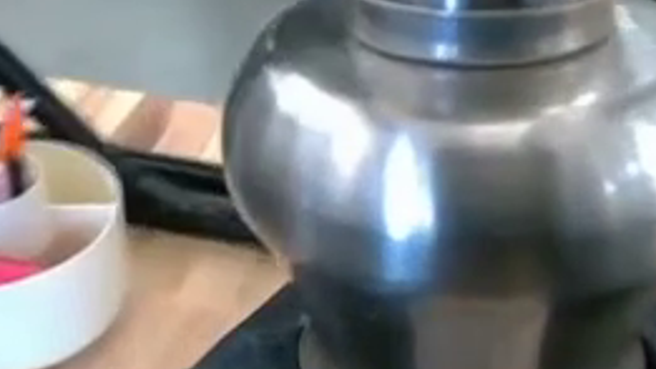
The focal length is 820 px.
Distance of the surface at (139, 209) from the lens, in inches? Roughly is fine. 26 inches
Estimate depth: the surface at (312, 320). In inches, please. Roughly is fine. 3 inches
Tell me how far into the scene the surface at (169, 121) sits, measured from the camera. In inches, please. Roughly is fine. 31 inches
